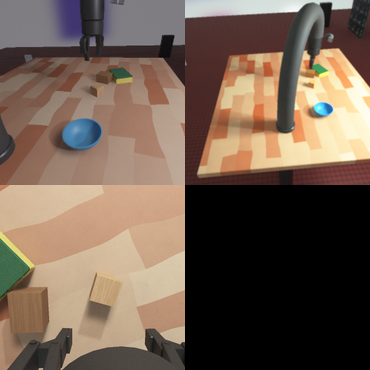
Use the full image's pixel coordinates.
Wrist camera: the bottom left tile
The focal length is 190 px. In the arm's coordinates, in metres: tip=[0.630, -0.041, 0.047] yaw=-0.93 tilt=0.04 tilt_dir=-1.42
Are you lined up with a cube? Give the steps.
Cube: pixel (105, 289)
Where the gripper would land: (102, 301)
Error right in the picture ≈ 0.005 m
Error up in the picture ≈ 0.018 m
Picture right, in the arm's axes = (cos(yaw), sin(yaw)) = (cos(-0.93), sin(-0.93)) = (0.598, -0.802)
Picture up, in the arm's axes = (-sin(yaw), cos(yaw)) = (0.802, 0.598)
Move = error right * picture right + error up * picture up = 0.005 * (0.598, -0.802) + 0.018 * (0.802, 0.598) = (0.017, 0.007) m
New position = tip + move = (0.630, -0.041) + (0.017, 0.007) = (0.647, -0.034) m
Length of the move = sqrt(0.017^2 + 0.007^2) = 0.018 m
Lined up (within 0.02 m)? 0.018 < 0.02, so yes
